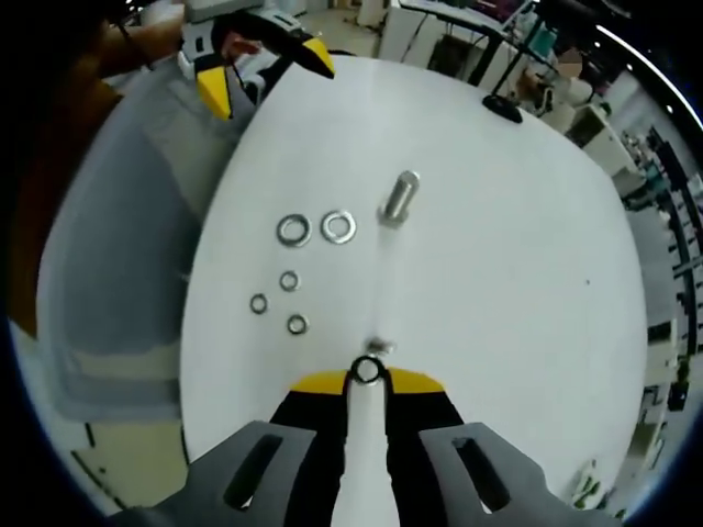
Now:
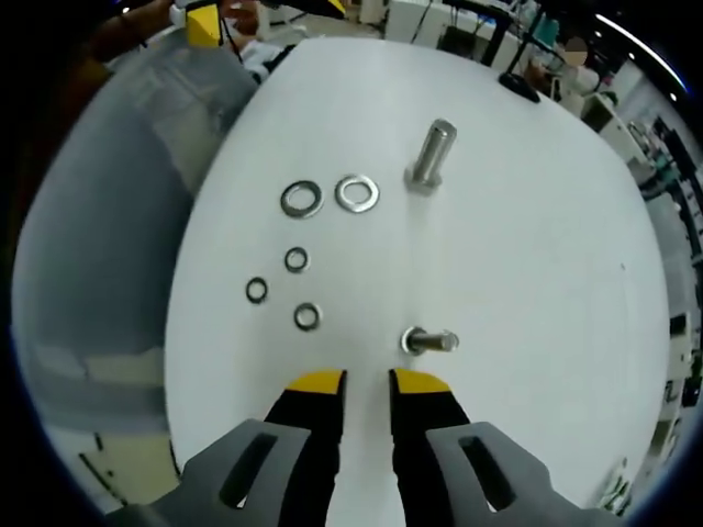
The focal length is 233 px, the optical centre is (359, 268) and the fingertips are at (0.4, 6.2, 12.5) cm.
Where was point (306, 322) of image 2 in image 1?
[296, 329]
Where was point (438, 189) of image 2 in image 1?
[406, 223]
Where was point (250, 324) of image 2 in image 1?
[254, 331]
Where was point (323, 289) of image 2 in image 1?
[311, 304]
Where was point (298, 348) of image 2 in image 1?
[291, 349]
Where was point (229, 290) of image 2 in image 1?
[235, 304]
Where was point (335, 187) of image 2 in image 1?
[321, 221]
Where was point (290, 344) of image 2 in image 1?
[285, 345]
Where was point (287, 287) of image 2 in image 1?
[282, 302]
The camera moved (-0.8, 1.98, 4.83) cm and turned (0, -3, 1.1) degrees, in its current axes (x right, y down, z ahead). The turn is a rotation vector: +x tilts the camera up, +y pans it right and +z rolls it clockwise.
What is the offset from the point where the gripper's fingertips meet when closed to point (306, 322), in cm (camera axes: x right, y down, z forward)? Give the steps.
In image 1: (296, 329)
Lens distortion: small
Corrected for the turn = (296, 329) rotated by (0, 3, -1.1) degrees = (310, 329)
Parallax in y = 329 - 322 = 7 px, too small to triangulate
Estimated depth ≈ 15.1 cm
Right of the camera ≈ -3.6 cm
Down from the camera ≈ 3.7 cm
Offset = (right, down, depth) - fingertips = (-3.6, 3.7, 15.1) - (0.4, 6.2, 12.5) = (-4.0, -2.5, 2.6) cm
Would the fingertips close on that exact spot? no
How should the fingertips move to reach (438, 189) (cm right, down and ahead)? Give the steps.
In image 1: (406, 223)
Lens distortion: too large to triangulate
Estimated depth ≈ 19.0 cm
Right of the camera ≈ 7.0 cm
Down from the camera ≈ -7.0 cm
Offset = (right, down, depth) - fingertips = (7.0, -7.0, 19.0) - (0.4, 6.2, 12.5) = (6.6, -13.2, 6.5) cm
Would the fingertips close on that exact spot? no
